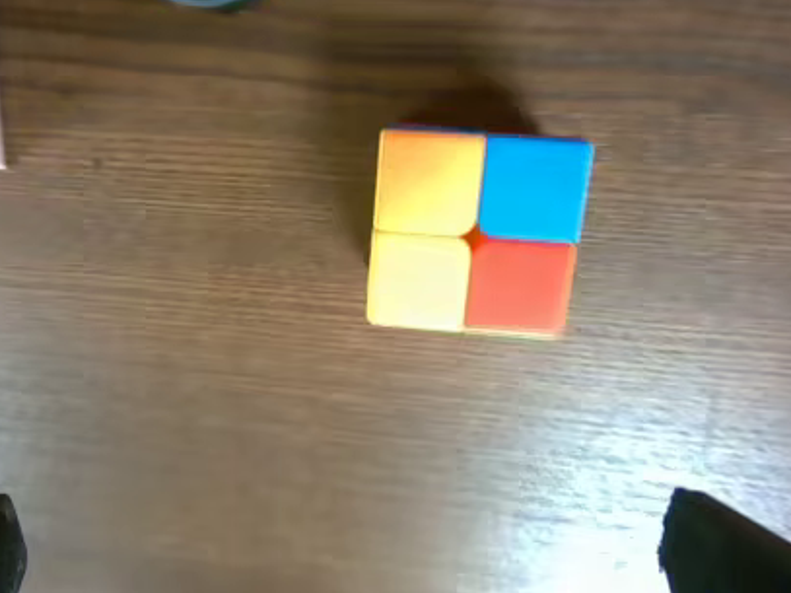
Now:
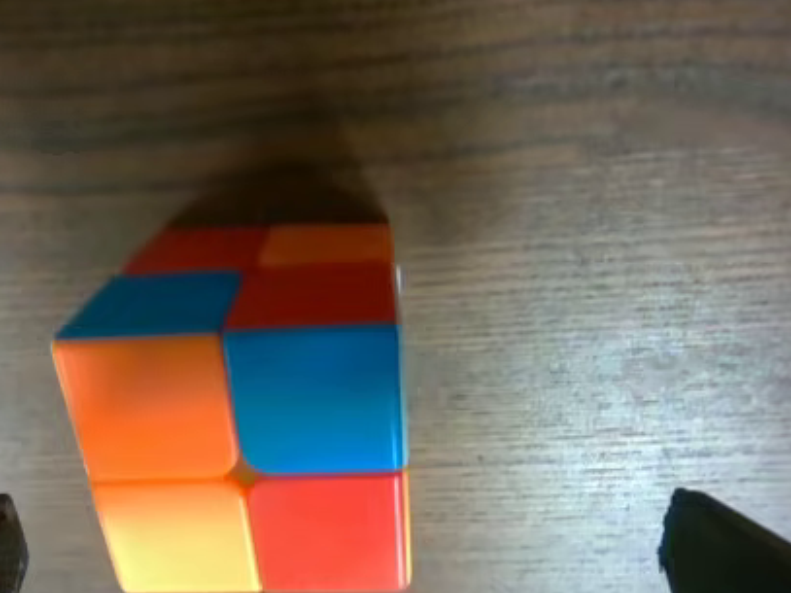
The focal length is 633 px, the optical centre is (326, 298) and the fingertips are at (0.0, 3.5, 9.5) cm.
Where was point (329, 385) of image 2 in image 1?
[544, 178]
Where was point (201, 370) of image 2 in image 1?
[469, 159]
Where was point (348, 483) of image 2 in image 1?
[539, 248]
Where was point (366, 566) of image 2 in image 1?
[536, 312]
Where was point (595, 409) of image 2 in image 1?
[667, 300]
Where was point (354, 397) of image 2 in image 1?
[557, 188]
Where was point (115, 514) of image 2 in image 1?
[387, 256]
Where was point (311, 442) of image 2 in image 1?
[524, 216]
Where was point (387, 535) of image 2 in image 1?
[556, 290]
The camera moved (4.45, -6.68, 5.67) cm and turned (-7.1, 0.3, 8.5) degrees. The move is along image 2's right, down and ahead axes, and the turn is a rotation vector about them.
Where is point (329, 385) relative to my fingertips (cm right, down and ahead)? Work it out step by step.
Same point in image 1: (544, 178)
Lens distortion: small
Without the rotation = (544, 178) rotated by (7.1, -0.3, -8.5) degrees = (521, 63)
Parallax in y = 63 - 385 = -322 px
Pixels from centre = 63 - 298 = -235 px
Depth = (focal length · move down - pixels from centre · move ahead) / parallax = (633 · (-6.68) - (-235) · 5.67) / (-322) = (-4228.44 - (-1332.45)) / (-322) = -2895.99 / (-322) = 9.0 cm
Right of the camera = (x - centre x) · depth / focal length = (329 - 326) · 9.0 / 633 = 0.0 cm
Down from the camera = (y - centre y) · depth / focal length = (385 - 298) · 9.0 / 633 = 1.2 cm
Offset = (right, down, depth) - fingertips = (0.0, 1.2, 9.0) - (0.0, 3.5, 9.5) = (0.0, -2.3, -0.5) cm
Between the fingers? no
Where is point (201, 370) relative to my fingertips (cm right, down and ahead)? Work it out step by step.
Same point in image 1: (469, 159)
Lens distortion: small
Without the rotation = (469, 159) rotated by (7.1, -0.3, -8.5) degrees = (442, 54)
Parallax in y = 54 - 370 = -316 px
Pixels from centre = 54 - 298 = -244 px
Depth = (focal length · move down - pixels from centre · move ahead) / parallax = (633 · (-6.68) - (-244) · 5.67) / (-316) = (-4228.44 - (-1383.48)) / (-316) = -2844.96 / (-316) = 9.0 cm
Right of the camera = (x - centre x) · depth / focal length = (201 - 326) · 9.0 / 633 = -1.8 cm
Down from the camera = (y - centre y) · depth / focal length = (370 - 298) · 9.0 / 633 = 1.0 cm
Offset = (right, down, depth) - fingertips = (-1.8, 1.0, 9.0) - (0.0, 3.5, 9.5) = (-1.8, -2.5, -0.5) cm
Between the fingers? no
